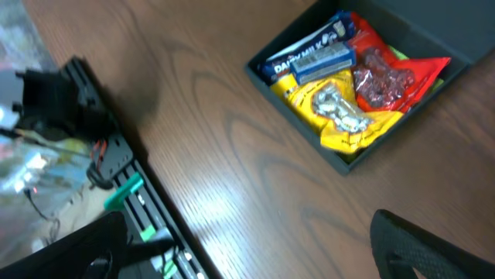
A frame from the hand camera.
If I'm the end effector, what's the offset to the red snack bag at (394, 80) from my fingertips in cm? right 18.4; up 0.7; forward 24.0
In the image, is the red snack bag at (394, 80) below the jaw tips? no
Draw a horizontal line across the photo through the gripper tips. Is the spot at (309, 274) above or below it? below
